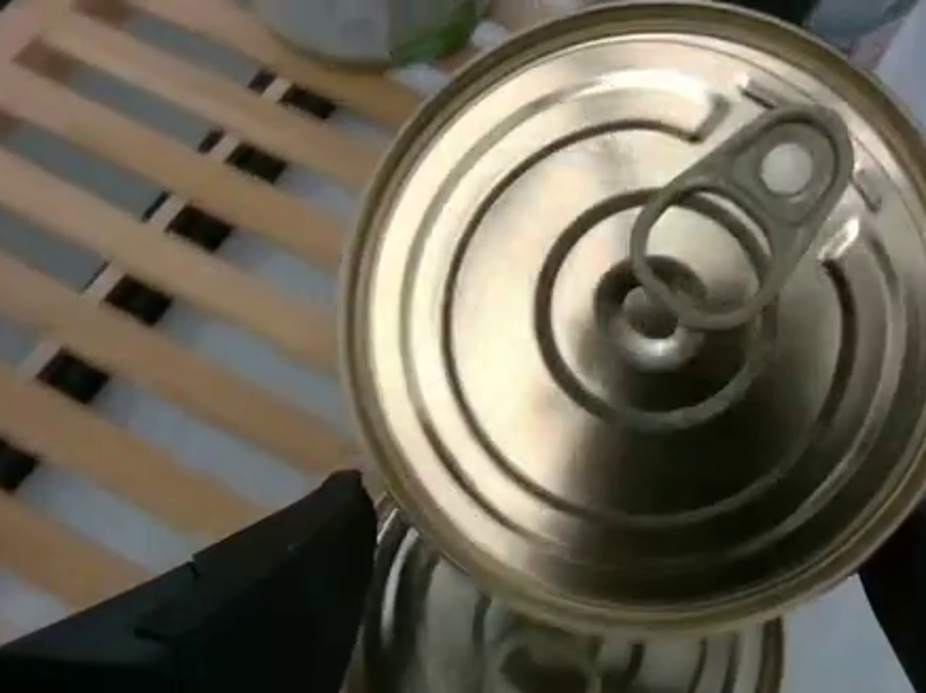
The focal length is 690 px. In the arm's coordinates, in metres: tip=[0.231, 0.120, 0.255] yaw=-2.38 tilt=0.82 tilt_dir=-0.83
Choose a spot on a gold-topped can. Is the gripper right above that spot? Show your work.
Gold-topped can: at (660, 318)
Going straight down, the gripper lands at: (612, 506)
Offset right in the picture ~ 0.005 m
Offset up in the picture ~ 0.020 m
Picture right, in the arm's axes = (cos(yaw), sin(yaw)) = (cos(-2.38), sin(-2.38)) = (-0.724, -0.690)
Picture up, in the arm's axes = (-sin(yaw), cos(yaw)) = (0.690, -0.724)
Move = offset right * picture right + offset up * picture up = 0.005 * (-0.724, -0.690) + 0.020 * (0.690, -0.724) = (0.010, -0.018) m
Goal = tip + move = (0.231, 0.120) + (0.010, -0.018) = (0.241, 0.102) m
Distance to move = sqrt(0.010**2 + (-0.018)**2) = 0.021 m
Lined up (within 0.02 m)? 0.021 >= 0.02, so no
